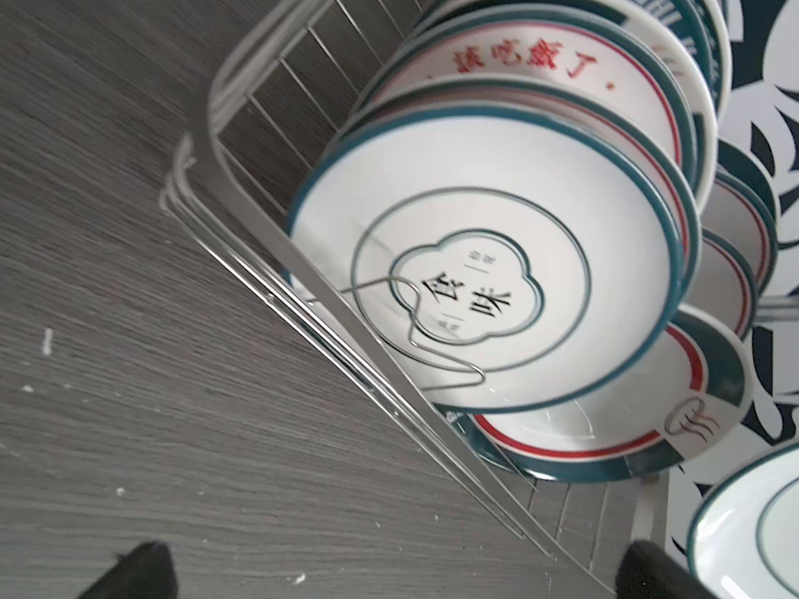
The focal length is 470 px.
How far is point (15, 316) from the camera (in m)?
0.182
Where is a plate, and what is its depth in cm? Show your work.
Position in the image: (523, 233)
Edge pixels: (383, 341), (609, 147)
Apparent span = √((609 - 383)² + (341 - 147)²) = 298 px
Physical span ≈ 14.3 cm
Distance = focal length × physical span / apparent span = 470 × 14.3 / 298 = 22.6 cm
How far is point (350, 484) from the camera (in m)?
0.296
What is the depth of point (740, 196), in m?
0.317
